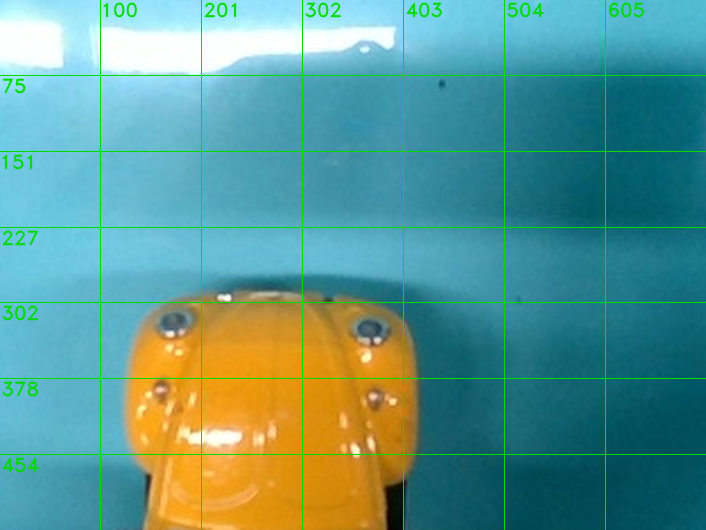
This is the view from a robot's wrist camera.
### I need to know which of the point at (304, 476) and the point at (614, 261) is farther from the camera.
point at (614, 261)

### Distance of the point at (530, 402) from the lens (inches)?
7.1

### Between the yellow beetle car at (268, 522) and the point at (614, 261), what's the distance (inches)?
3.5

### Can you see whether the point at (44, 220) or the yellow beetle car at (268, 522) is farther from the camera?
point at (44, 220)

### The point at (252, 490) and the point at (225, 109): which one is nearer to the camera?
point at (252, 490)

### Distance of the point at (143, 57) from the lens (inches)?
6.6

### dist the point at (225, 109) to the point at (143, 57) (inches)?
0.7

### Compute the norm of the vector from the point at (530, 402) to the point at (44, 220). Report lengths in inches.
4.2

